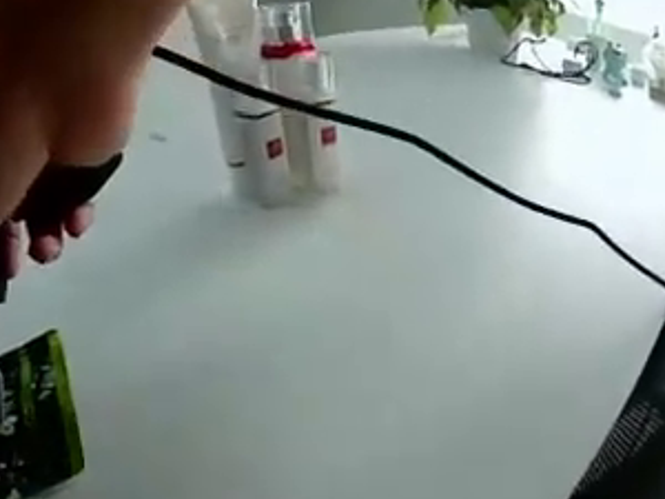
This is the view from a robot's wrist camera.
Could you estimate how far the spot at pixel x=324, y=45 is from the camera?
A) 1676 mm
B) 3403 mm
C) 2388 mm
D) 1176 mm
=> D) 1176 mm
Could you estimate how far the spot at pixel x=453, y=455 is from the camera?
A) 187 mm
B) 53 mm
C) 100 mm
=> A) 187 mm
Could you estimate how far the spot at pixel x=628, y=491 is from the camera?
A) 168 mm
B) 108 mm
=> A) 168 mm
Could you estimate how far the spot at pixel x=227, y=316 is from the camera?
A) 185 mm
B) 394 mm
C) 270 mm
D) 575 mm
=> C) 270 mm
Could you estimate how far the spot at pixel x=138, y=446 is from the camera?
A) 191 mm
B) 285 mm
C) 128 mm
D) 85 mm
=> A) 191 mm
